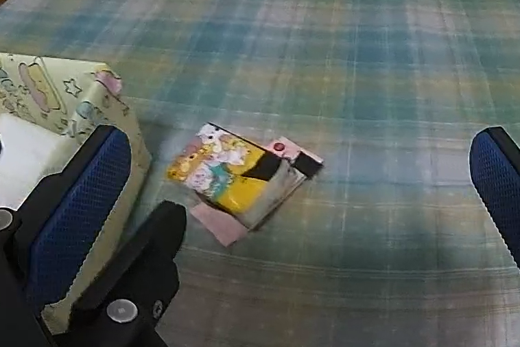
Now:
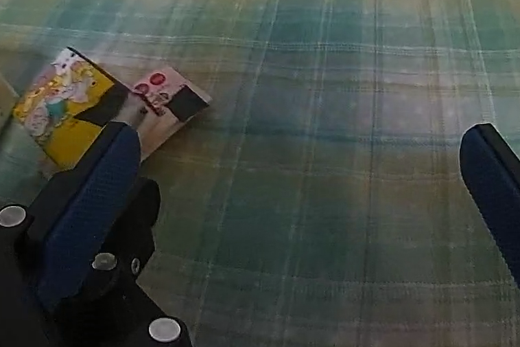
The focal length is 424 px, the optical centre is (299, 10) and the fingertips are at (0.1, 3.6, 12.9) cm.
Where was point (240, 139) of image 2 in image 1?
[346, 187]
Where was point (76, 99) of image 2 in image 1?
[233, 163]
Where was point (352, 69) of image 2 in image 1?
[414, 138]
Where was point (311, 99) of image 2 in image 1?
[390, 159]
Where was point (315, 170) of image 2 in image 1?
[399, 205]
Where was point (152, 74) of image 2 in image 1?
[274, 143]
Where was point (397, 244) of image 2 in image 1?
[457, 246]
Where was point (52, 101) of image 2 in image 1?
[212, 164]
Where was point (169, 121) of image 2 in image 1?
[299, 177]
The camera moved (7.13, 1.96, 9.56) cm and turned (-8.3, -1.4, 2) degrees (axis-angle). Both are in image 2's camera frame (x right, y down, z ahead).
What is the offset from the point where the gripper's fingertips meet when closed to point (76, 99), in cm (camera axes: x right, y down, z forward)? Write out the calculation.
In image 1: (233, 163)
Lens distortion: too large to triangulate
Estimated depth ≈ 17.4 cm
Right of the camera ≈ -10.4 cm
Down from the camera ≈ 4.1 cm
From the fingertips = (right, down, depth) - fingertips = (-10.4, 4.1, 17.4) - (0.1, 3.6, 12.9) = (-10.5, 0.5, 4.5) cm
Between the fingers? no
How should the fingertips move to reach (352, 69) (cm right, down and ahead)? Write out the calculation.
In image 1: (414, 138)
Lens distortion: too large to triangulate
Estimated depth ≈ 22.2 cm
Right of the camera = (x - centre x) * depth / focal length = (352 - 299) * 22.2 / 424 = 2.8 cm
Down from the camera = (y - centre y) * depth / focal length = (69 - 10) * 22.2 / 424 = 3.1 cm
From the fingertips = (right, down, depth) - fingertips = (2.8, 3.1, 22.2) - (0.1, 3.6, 12.9) = (2.7, -0.5, 9.3) cm
Between the fingers? no
